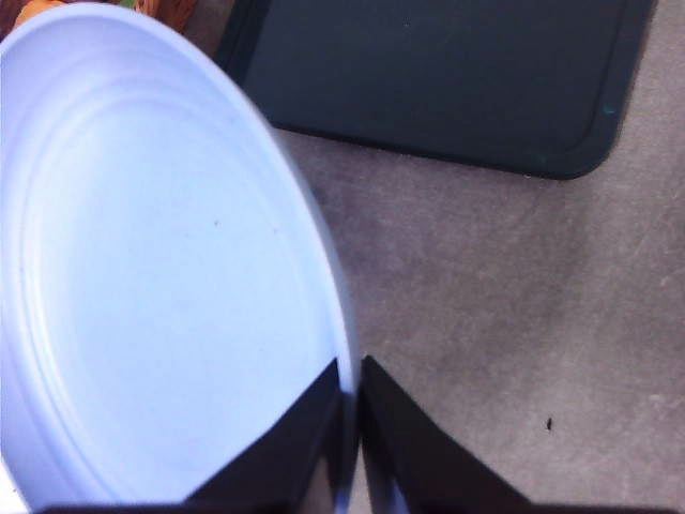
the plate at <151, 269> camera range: 165 millimetres
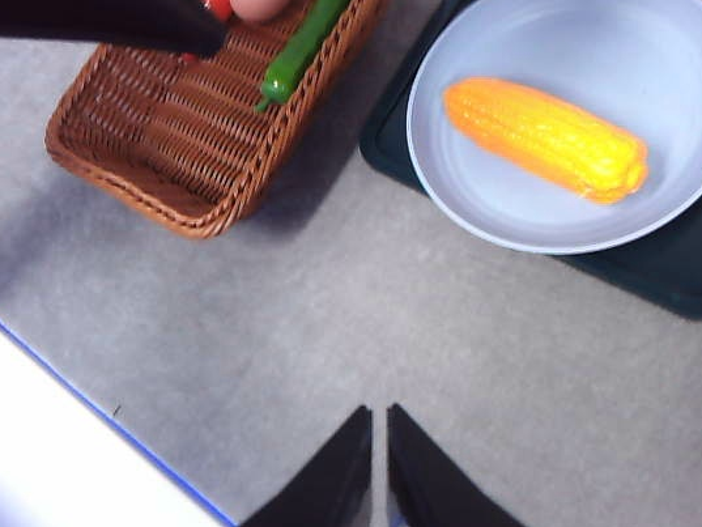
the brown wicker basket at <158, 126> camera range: 499 millimetres
